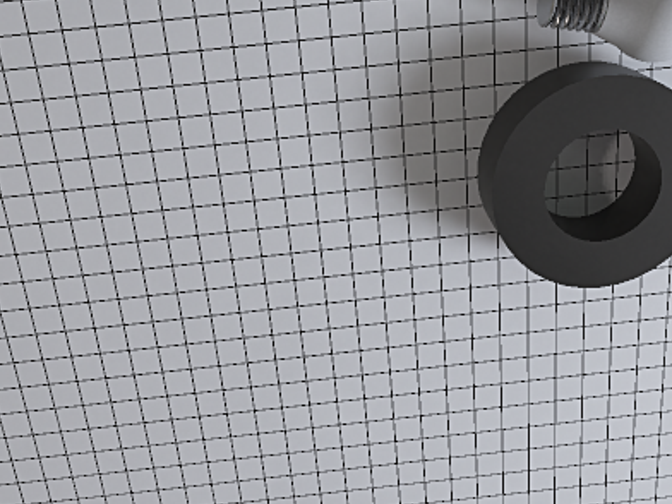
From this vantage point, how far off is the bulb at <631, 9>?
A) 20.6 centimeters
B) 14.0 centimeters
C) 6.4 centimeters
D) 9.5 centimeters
A
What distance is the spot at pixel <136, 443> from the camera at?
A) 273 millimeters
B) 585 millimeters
A
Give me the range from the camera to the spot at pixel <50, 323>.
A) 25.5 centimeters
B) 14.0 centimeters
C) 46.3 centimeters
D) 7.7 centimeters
A
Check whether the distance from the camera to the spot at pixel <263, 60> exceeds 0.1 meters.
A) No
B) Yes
B
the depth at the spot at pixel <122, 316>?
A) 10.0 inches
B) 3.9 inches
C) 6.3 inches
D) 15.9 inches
A
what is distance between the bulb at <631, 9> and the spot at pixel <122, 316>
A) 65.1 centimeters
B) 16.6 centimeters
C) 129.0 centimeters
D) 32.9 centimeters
B
